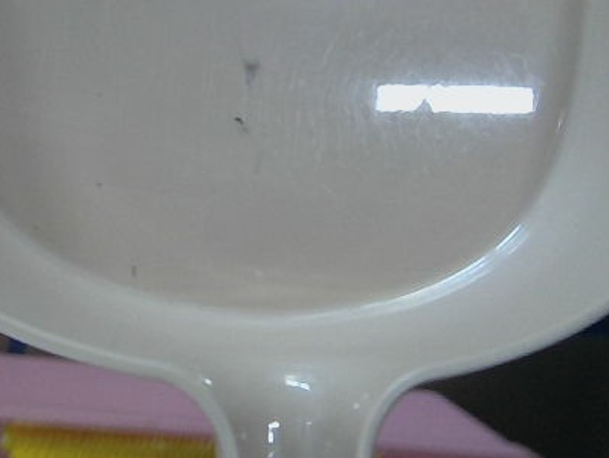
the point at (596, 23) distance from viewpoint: 23 cm.
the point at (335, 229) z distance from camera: 21 cm.
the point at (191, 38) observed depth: 21 cm.
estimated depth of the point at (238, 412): 14 cm.
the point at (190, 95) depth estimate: 21 cm.
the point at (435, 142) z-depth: 22 cm.
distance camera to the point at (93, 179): 20 cm.
